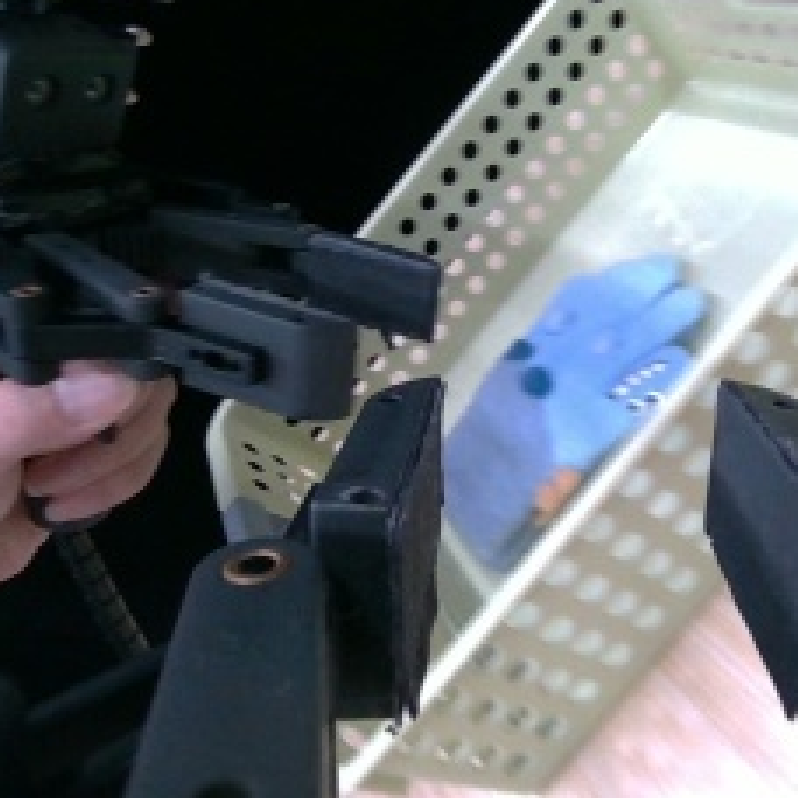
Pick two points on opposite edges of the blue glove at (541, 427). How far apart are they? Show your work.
Actual size ≈ 13.5 cm
Edges: (456, 528), (678, 267)
Size in pixels = sqrt((678 - 456)^2 + (528 - 267)^2) = 343 px
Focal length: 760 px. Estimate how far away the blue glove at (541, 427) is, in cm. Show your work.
Distance from the camera = focal length * actual size / size in pixels = 760 * 13.5 / 343 = 29.9 cm
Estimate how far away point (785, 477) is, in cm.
8.0
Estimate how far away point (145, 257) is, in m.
0.219
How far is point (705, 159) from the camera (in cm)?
34.2
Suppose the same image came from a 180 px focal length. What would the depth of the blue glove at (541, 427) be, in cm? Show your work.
Distance from the camera = focal length * actual size / size in pixels = 180 * 13.5 / 343 = 7.1 cm
